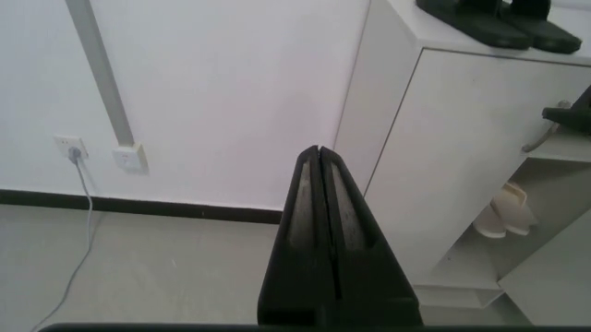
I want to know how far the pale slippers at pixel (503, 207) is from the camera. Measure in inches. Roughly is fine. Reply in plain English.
From the viewpoint of this photo, the pale slippers at pixel (503, 207) is 26in away.
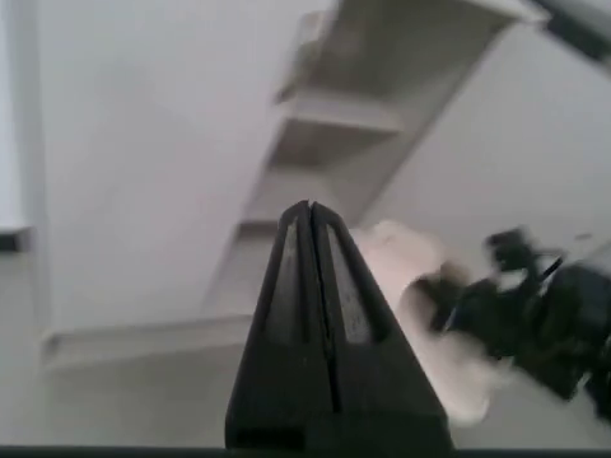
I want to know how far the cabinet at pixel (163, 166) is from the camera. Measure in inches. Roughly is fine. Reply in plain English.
From the viewpoint of this photo, the cabinet at pixel (163, 166) is 14in away.
